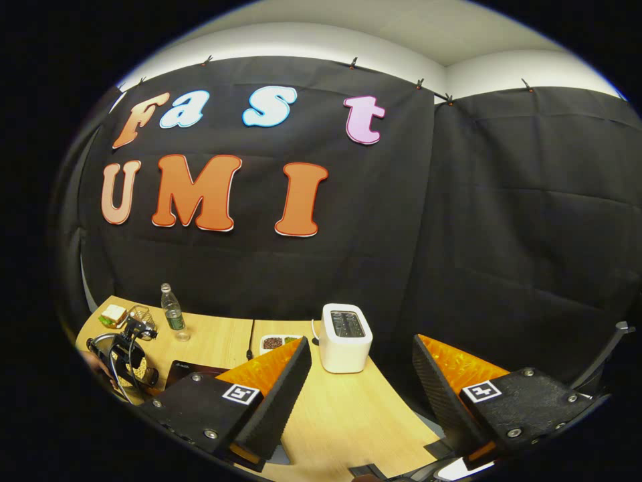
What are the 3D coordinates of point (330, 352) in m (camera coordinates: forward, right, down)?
(0.523, 0.014, 0.351)

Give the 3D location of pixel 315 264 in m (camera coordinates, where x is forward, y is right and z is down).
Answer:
(0.784, -0.020, 0.099)

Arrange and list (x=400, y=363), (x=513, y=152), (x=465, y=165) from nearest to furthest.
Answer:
(x=513, y=152), (x=465, y=165), (x=400, y=363)

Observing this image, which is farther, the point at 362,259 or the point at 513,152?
the point at 362,259

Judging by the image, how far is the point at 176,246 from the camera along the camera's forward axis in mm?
636

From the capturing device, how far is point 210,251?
67.7 centimetres

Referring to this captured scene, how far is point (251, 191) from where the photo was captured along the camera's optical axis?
64.1 centimetres

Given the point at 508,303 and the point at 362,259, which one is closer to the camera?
the point at 508,303

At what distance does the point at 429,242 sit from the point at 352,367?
609mm

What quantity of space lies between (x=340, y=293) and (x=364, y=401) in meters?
0.492

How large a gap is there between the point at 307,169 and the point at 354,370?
2.451ft

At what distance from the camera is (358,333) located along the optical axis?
53.4cm

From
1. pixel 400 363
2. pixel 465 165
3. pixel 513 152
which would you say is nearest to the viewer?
pixel 513 152

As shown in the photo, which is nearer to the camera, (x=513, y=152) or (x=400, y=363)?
(x=513, y=152)

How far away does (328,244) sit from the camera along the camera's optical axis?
2.507 feet

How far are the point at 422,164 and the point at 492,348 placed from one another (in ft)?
2.790

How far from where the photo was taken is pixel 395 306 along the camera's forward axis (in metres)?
0.912

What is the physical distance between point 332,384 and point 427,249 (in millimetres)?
683

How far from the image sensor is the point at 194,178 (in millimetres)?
580

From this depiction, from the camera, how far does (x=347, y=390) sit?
50.4 cm

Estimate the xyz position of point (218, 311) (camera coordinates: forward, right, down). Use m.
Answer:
(0.779, -0.444, 0.323)

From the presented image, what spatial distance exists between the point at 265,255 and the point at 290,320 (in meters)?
0.357

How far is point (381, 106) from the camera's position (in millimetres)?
630
